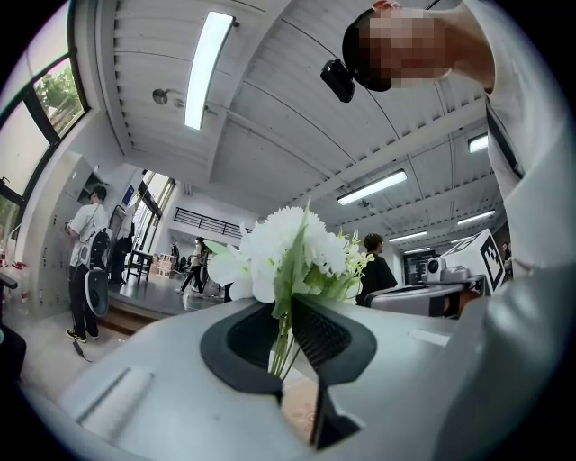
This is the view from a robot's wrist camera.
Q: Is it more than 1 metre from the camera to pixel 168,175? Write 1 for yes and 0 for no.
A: 1
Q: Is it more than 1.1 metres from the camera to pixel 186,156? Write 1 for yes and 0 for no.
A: 1
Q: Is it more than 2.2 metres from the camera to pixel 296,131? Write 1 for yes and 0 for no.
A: 0
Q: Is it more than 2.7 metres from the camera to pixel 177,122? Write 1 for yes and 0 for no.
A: 0
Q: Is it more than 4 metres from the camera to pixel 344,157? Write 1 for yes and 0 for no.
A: 0
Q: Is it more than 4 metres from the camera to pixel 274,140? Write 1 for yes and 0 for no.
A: 0
